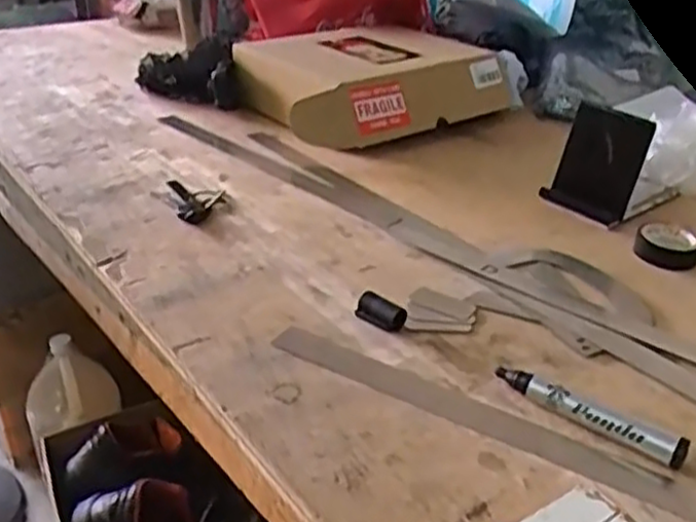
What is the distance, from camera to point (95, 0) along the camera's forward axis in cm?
202.3

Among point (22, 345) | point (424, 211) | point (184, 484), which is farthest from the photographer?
point (22, 345)

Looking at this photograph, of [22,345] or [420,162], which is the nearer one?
[420,162]

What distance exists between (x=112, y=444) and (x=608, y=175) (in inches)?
32.44

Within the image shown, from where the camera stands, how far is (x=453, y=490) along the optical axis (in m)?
0.406

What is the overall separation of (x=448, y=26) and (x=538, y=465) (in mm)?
794

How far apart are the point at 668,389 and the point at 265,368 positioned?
0.261 m

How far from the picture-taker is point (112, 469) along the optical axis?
3.592ft

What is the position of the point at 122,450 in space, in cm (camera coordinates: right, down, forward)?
(-33.5, 28.2, 111.1)

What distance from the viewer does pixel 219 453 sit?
1.800 ft

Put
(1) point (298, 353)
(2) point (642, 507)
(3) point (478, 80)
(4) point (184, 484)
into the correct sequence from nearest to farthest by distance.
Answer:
(2) point (642, 507) < (1) point (298, 353) < (3) point (478, 80) < (4) point (184, 484)

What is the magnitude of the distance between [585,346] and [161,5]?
85.4 centimetres

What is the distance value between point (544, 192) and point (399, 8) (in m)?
0.423

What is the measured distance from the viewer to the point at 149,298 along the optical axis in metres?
0.549

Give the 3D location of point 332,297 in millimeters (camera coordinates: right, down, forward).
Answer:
(-12, 27, 562)

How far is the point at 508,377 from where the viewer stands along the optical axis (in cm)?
47.4

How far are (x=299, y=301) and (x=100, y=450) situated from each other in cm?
70.7

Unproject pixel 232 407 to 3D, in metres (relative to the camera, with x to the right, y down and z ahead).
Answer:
(-0.070, 0.090, 0.456)

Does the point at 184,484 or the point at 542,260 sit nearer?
the point at 542,260

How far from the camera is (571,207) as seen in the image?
695 mm

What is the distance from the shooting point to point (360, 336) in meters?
0.518

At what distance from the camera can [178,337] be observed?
51.2cm

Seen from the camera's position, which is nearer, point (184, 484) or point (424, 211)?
point (424, 211)
